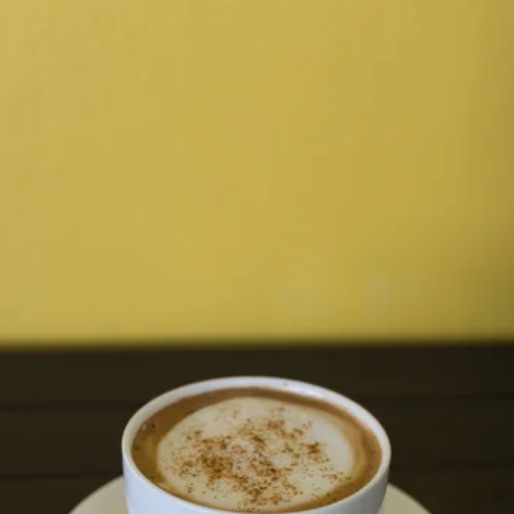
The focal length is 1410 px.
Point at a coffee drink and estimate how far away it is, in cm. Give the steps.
Location: (256, 451)
Edge pixels: (132, 448), (380, 457)
Size in the image = √((380 - 132)² + (457 - 448)²) = 248 px
Real size ≈ 9.4 cm
Depth = focal length × real size / size in the image = 1410 × 9.4 / 248 = 53.4 cm
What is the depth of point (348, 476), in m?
0.52
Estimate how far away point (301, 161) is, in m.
0.74
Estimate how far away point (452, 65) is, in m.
0.72
